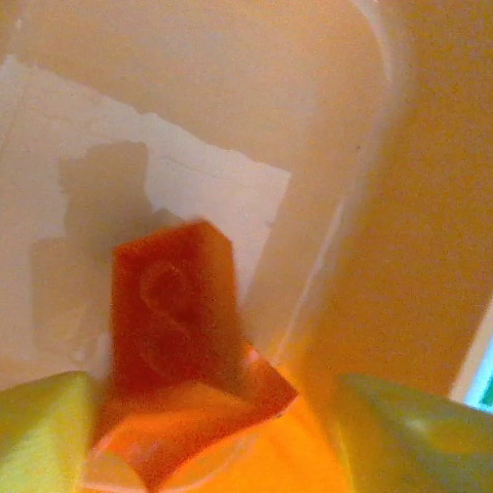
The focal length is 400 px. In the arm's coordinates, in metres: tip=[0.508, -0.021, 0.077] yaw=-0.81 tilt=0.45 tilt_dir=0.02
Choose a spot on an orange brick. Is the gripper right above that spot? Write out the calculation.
Orange brick: pixel (178, 319)
Where the gripper would land: (211, 390)
Error right in the image ≈ -0.005 m
Error up in the image ≈ 0.014 m
Image right, in the arm's axes = (cos(yaw), sin(yaw)) = (cos(-0.81), sin(-0.81)) = (0.689, -0.724)
Image up, in the arm's axes = (-sin(yaw), cos(yaw)) = (0.724, 0.689)
Move = error right · image right + error up · image up = -0.005 · (0.689, -0.724) + 0.014 · (0.724, 0.689) = (0.007, 0.013) m
Goal = tip + move = (0.508, -0.021) + (0.007, 0.013) = (0.515, -0.008) m
Length of the move = √(0.007² + 0.013²) = 0.015 m
Lined up (within 0.02 m)? 0.015 < 0.02, so yes
